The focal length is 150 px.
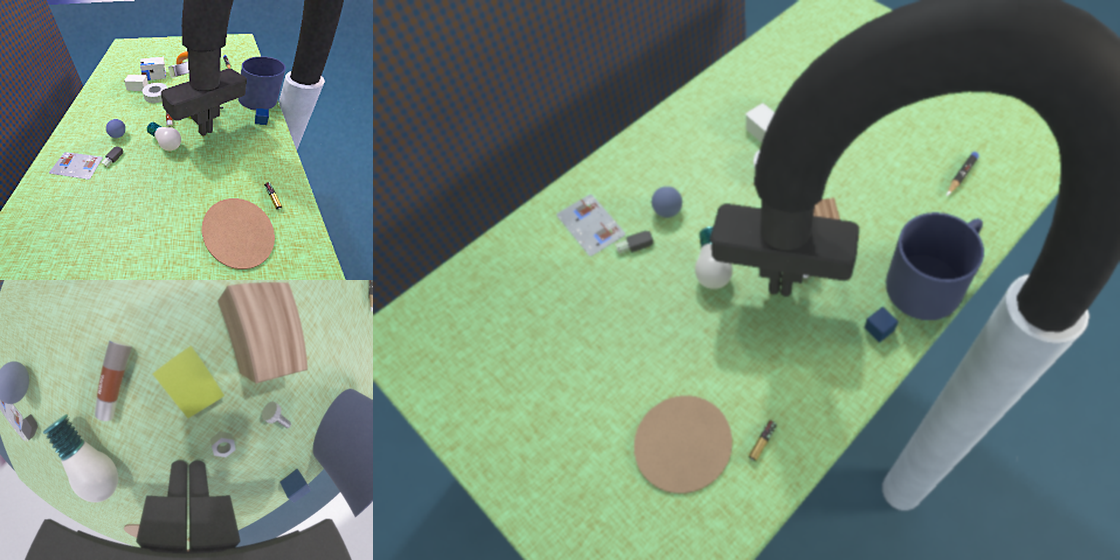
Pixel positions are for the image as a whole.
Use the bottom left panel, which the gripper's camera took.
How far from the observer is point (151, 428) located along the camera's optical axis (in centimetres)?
10.5

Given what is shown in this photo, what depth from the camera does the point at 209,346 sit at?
78 millimetres

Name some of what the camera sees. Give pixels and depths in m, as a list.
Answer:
- cube (295, 485): 0.114 m
- battery (110, 379): 0.074 m
- block (188, 382): 0.075 m
- nut (224, 449): 0.107 m
- plug (29, 427): 0.096 m
- bolt (273, 414): 0.082 m

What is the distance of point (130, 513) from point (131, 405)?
0.172 meters

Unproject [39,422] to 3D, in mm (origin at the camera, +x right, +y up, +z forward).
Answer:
(-162, -3, 107)

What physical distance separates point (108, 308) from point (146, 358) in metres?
0.044

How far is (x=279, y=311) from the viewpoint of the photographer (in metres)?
0.044

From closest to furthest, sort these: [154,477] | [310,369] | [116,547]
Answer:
[116,547] < [310,369] < [154,477]

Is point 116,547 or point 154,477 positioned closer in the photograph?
point 116,547

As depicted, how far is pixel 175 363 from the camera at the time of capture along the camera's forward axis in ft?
0.232

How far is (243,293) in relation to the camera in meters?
0.042

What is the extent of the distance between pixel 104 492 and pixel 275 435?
0.141 meters

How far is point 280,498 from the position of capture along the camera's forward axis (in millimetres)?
154

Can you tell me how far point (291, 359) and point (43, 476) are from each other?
34.4 centimetres

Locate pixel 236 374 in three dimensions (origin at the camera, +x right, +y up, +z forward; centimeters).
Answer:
(3.1, 2.8, 8.5)

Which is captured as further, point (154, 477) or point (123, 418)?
point (154, 477)

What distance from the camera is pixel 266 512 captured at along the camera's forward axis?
17.3 centimetres

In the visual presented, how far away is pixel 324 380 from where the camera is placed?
0.265 ft
